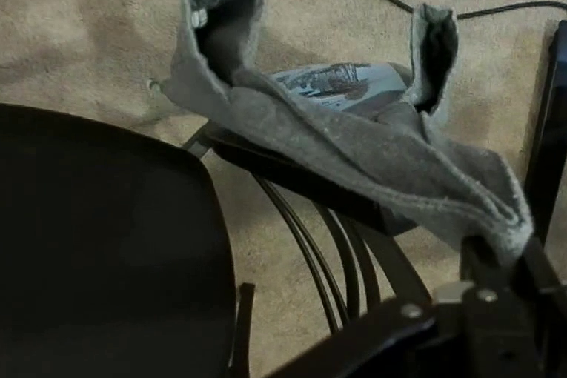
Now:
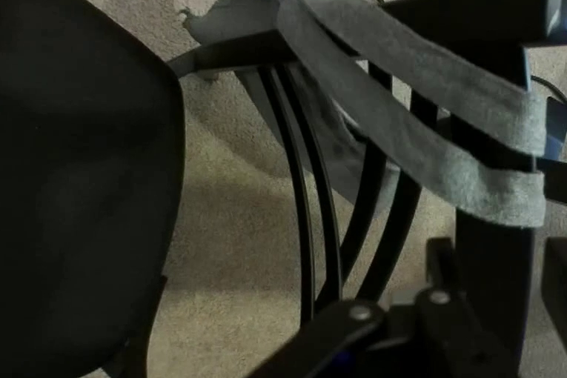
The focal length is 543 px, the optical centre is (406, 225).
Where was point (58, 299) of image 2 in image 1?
[166, 359]
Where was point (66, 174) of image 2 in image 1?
[139, 269]
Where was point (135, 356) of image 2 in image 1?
[239, 375]
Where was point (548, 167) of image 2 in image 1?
out of view
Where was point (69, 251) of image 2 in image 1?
[161, 324]
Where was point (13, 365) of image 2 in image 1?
out of view
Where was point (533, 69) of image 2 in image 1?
out of view
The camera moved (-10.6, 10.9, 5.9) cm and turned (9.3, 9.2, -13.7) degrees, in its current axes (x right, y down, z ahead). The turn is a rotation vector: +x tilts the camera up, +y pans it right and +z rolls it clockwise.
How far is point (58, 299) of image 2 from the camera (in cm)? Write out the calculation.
Match in image 1: (166, 359)
Lens distortion: small
Corrected for the turn = (166, 359) rotated by (-9.3, -9.2, 13.7) degrees = (-4, 392)
Parallax in y = 392 − 299 = 93 px
Pixels from centre = 392 − 225 = 167 px
Depth = (focal length × move down − pixels from centre × move ahead) ÷ parallax = (543 × 10.9 − 167 × 5.9) ÷ 93 = (5918.7 − 985.3) ÷ 93 = 4933.4 ÷ 93 = 53.0 cm
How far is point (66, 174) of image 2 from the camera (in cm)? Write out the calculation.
Match in image 1: (139, 269)
Lens distortion: small
Corrected for the turn = (139, 269) rotated by (-9.3, -9.2, 13.7) degrees = (0, 284)
Parallax in y = 284 − 174 = 110 px
Pixels from centre = 284 − 225 = 59 px
Depth = (focal length × move down − pixels from centre × move ahead) ÷ parallax = (543 × 10.9 − 59 × 5.9) ÷ 110 = (5918.7 − 348.1) ÷ 110 = 5570.6 ÷ 110 = 50.6 cm
